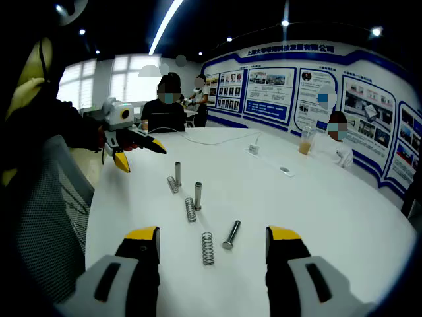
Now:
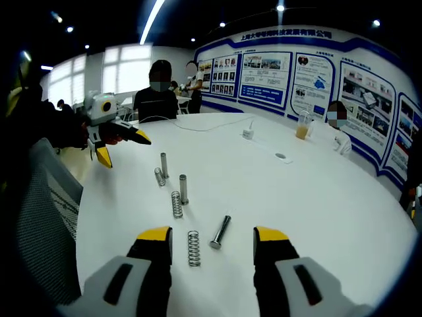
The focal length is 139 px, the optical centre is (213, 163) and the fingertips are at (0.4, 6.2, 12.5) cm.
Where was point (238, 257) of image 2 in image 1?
[248, 257]
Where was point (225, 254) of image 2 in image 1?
[236, 255]
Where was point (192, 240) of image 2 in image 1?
[206, 241]
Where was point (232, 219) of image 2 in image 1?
[241, 224]
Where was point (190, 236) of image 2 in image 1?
[204, 238]
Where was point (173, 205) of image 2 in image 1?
[187, 210]
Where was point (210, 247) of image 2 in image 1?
[222, 248]
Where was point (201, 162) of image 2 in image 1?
[211, 173]
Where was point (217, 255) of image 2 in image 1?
[229, 256]
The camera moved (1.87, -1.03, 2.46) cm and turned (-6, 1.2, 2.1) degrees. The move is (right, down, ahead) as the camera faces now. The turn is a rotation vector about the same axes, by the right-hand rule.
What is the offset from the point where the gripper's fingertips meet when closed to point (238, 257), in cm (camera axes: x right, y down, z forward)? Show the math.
In image 1: (248, 257)
Lens distortion: significant, but it mostly cancels in the depth
With the camera's turn undone = (248, 257) rotated by (6, -1.2, -2.1) degrees = (246, 236)
Parallax in y = 236 - 257 = -21 px
Pixels from centre = 236 - 163 = 73 px
Depth = (focal length × move down - pixels from centre × move ahead) / parallax = (139 × (-1.03) - 73 × 2.46) / (-21) = (-143.17 - 179.58) / (-21) = -322.75 / (-21) = 15.4 cm
Right of the camera ≈ 3.4 cm
Down from the camera ≈ 12.7 cm
From the fingertips = (right, down, depth) - fingertips = (3.4, 12.7, 15.4) - (0.4, 6.2, 12.5) = (3.0, 6.5, 2.9) cm
Between the fingers? no
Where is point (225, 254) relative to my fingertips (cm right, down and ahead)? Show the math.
In image 1: (236, 255)
Lens distortion: significant, but it mostly cancels in the depth
With the camera's turn undone = (236, 255) rotated by (6, -1.2, -2.1) degrees = (235, 234)
Parallax in y = 234 - 254 = -20 px
Pixels from centre = 234 - 163 = 71 px
Depth = (focal length × move down - pixels from centre × move ahead) / parallax = (139 × (-1.03) - 71 × 2.46) / (-20) = (-143.17 - 174.66) / (-20) = -317.83 / (-20) = 15.9 cm
Right of the camera ≈ 1.7 cm
Down from the camera ≈ 12.4 cm
From the fingertips = (right, down, depth) - fingertips = (1.7, 12.4, 15.9) - (0.4, 6.2, 12.5) = (1.3, 6.2, 3.4) cm
Between the fingers? no
